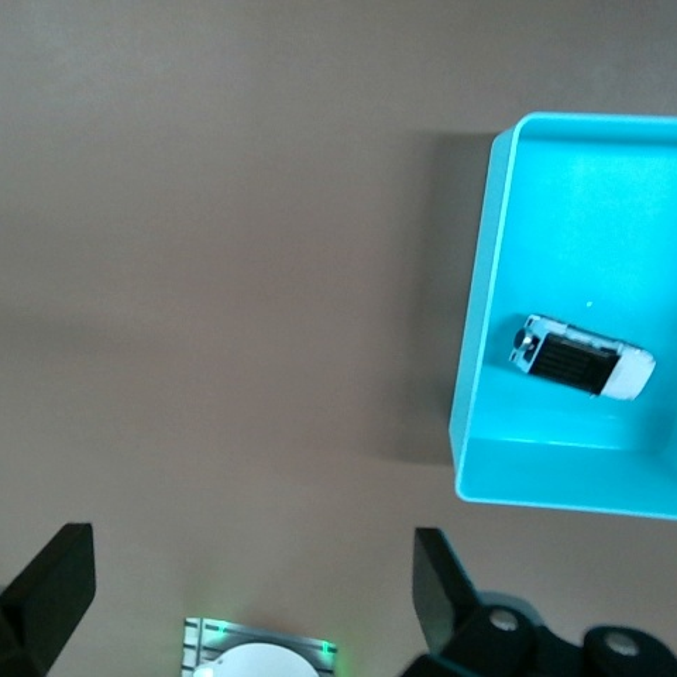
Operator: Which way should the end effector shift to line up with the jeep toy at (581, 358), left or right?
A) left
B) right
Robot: B
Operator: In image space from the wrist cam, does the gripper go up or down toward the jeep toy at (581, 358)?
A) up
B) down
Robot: A
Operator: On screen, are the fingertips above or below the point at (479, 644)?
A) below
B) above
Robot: B
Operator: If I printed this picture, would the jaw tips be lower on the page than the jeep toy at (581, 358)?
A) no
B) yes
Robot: B
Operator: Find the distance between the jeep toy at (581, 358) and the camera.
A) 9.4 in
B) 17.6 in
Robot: B
